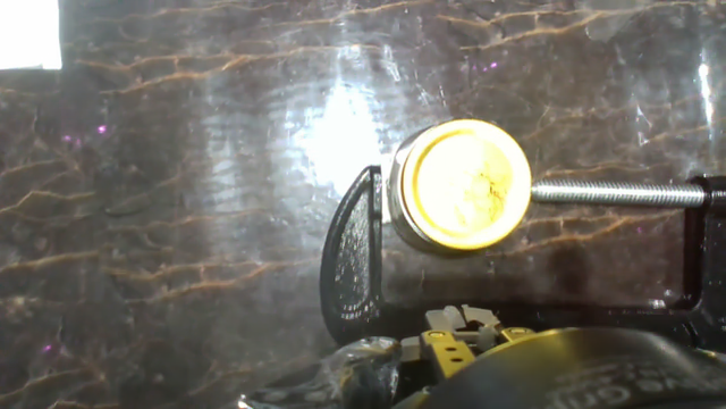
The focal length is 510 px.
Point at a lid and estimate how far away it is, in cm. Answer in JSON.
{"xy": [467, 176], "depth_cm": 27.8}
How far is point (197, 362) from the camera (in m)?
0.365
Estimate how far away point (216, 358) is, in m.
0.365
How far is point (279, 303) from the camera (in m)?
0.366
